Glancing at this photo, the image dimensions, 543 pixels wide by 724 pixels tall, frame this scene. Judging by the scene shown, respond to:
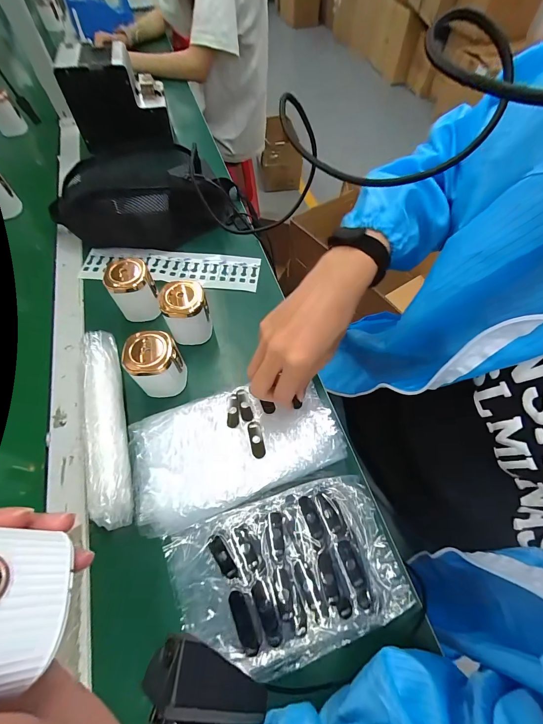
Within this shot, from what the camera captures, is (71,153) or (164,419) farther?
(71,153)

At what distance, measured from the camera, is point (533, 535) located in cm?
21.7

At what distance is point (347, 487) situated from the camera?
321 mm

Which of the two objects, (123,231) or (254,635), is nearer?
(254,635)

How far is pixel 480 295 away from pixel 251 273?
1.117 ft

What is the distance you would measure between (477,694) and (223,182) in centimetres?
72.7

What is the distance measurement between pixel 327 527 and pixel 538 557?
6.45 inches

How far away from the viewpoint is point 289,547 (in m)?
0.29

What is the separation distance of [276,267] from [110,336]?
0.95m

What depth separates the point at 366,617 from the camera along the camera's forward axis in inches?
10.89

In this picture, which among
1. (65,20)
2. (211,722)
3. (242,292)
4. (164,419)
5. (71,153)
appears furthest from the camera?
(65,20)

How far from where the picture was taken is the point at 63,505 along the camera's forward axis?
32.1cm

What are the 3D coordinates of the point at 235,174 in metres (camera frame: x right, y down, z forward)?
(-0.179, -0.927, 1.490)

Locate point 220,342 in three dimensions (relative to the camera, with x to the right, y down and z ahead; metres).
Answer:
(-0.073, -0.028, 0.428)

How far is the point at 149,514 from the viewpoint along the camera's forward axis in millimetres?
294

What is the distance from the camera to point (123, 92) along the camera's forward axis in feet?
1.94

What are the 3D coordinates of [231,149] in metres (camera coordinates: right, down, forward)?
(-0.154, -0.817, 1.158)

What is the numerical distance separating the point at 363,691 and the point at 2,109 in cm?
117.6

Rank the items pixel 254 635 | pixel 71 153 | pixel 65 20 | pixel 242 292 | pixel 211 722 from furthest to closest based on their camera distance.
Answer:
pixel 65 20
pixel 71 153
pixel 242 292
pixel 254 635
pixel 211 722

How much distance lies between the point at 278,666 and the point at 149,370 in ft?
0.97

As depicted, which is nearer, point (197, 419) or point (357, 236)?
point (357, 236)

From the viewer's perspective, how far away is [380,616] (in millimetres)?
278

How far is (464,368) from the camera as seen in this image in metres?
0.24
